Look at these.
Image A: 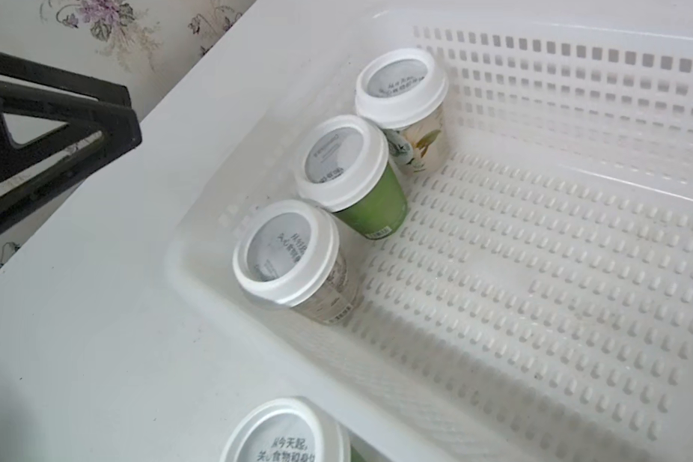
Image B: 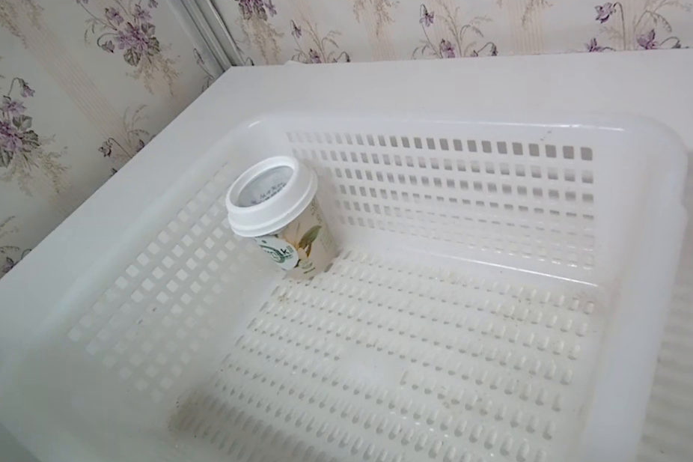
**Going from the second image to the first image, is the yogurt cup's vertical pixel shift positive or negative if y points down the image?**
negative

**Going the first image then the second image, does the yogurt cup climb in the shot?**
no

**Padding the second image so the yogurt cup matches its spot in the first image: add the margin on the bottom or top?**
bottom

